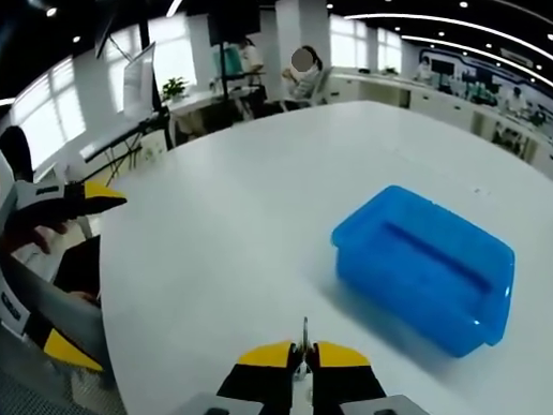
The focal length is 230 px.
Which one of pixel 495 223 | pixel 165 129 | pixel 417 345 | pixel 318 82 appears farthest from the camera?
pixel 318 82

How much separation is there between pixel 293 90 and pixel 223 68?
711 mm

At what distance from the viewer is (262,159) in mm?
442

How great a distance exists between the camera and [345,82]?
8.985ft

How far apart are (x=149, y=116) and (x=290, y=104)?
1.698m

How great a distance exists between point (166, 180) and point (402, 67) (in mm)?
6433

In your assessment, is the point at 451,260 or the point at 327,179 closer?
the point at 451,260

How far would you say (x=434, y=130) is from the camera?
0.588 meters

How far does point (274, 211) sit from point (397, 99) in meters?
3.787

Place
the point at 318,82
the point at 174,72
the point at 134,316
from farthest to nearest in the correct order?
the point at 174,72
the point at 318,82
the point at 134,316

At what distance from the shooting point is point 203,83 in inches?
147.12

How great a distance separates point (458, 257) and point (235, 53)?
5.915 ft

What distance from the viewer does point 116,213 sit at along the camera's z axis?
1.189 ft

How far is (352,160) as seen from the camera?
405 mm

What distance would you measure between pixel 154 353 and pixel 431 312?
0.234 meters

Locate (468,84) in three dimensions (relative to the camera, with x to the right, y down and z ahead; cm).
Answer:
(391.7, -285.0, 297.4)

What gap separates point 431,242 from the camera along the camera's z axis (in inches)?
8.08

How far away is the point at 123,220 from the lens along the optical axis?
0.339 meters

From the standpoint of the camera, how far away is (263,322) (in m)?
0.175

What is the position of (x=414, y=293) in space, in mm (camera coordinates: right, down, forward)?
(96, 59, 130)

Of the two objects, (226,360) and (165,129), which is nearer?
(226,360)

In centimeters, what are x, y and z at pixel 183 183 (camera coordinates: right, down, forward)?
(-17.6, -4.7, 40.4)
